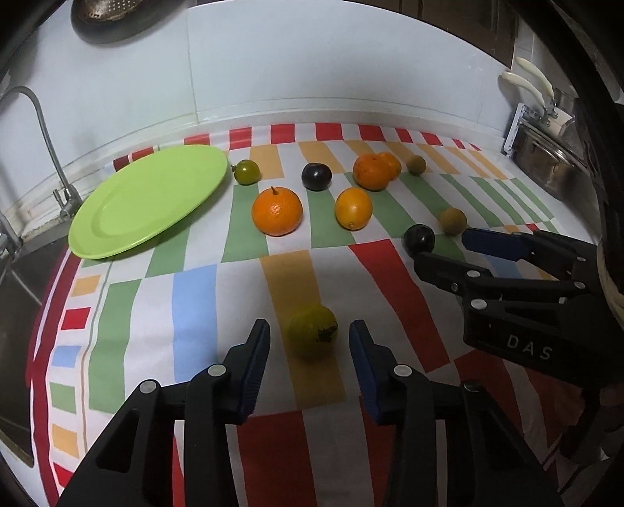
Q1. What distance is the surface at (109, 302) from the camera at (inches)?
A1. about 5.7 in

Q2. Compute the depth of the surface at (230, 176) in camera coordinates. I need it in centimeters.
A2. about 25.9 cm

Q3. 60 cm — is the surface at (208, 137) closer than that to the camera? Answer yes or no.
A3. yes

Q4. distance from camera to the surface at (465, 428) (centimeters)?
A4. about 4.8 cm

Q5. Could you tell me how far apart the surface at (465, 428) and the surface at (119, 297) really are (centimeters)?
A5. about 22.5 cm

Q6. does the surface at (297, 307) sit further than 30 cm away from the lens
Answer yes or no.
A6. no

